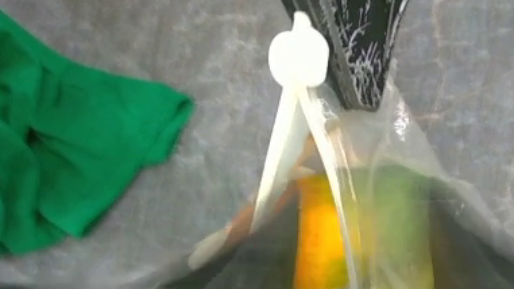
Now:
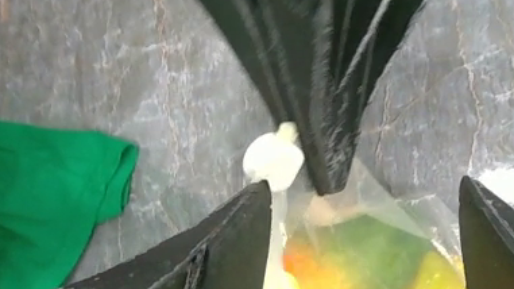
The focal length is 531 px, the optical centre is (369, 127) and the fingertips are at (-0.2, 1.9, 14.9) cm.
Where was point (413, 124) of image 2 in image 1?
[463, 117]
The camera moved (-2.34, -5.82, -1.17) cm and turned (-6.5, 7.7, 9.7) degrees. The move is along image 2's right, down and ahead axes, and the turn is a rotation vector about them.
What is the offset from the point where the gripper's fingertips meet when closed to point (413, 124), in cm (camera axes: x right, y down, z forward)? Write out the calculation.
Match in image 1: (463, 117)
Lens distortion: small
With the camera's turn undone = (463, 117) rotated by (6.5, -7.7, -9.7) degrees = (383, 47)
Disparity in y = 47 - 124 = -77 px
Pixels from centre = 47 - 127 = -80 px
Depth = (focal length * move down - pixels from centre * move ahead) / disparity = (531 * (-5.82) - (-80) * (-1.17)) / (-77) = (-3090.42 - 93.6) / (-77) = -3184.02 / (-77) = 41.4 cm
Right of the camera = (x - centre x) * depth / focal length = (413 - 369) * 41.4 / 531 = 3.4 cm
Down from the camera = (y - centre y) * depth / focal length = (124 - 127) * 41.4 / 531 = -0.2 cm
Offset = (right, down, depth) - fingertips = (3.4, -0.2, 41.4) - (-0.2, 1.9, 14.9) = (3.6, -2.1, 26.5) cm
Between the fingers? no
